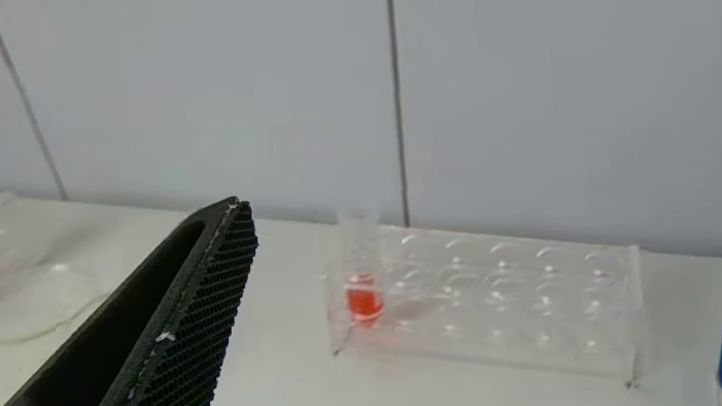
Question: Depth to the point at (676, 365), please. I need it in inches. A rough figure will do.
Answer: 19

Question: the point at (21, 212) further than 80 inches from cam
Yes or no?
Answer: no

Question: Please tell me the depth of the point at (311, 208) as seen from the camera. I need it in inches. A rough figure will do.
Answer: 28

Question: Compute the norm of the vector from the point at (676, 365) to the point at (655, 273). I need it in inches. A rough figure will do.
Answer: 5

Question: Tell me how far into the scene the point at (448, 340) sits, measured from the camera. I need it in inches. A rough figure will do.
Answer: 21

Question: From this vantage point, how far off is the point at (588, 1)? I need it in inches. A rough figure will do.
Answer: 21

Question: How far does the camera sit from the point at (454, 9)? I need it in inches. A rough figure will do.
Answer: 22

